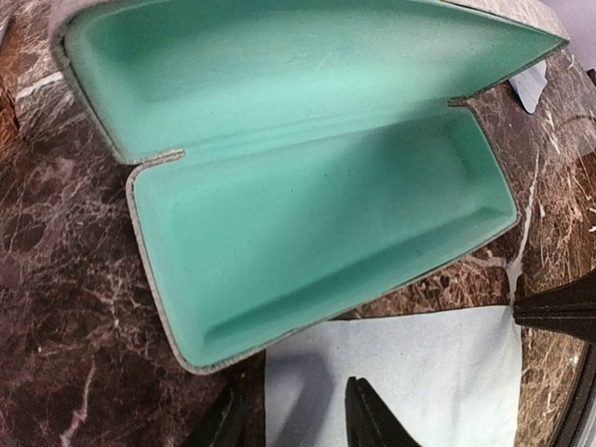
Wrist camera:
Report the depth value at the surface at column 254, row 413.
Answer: 9.7 cm.
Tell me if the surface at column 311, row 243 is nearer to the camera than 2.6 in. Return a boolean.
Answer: False
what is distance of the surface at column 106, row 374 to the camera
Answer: 8.7 cm.
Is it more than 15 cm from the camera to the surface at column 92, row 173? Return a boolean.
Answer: False
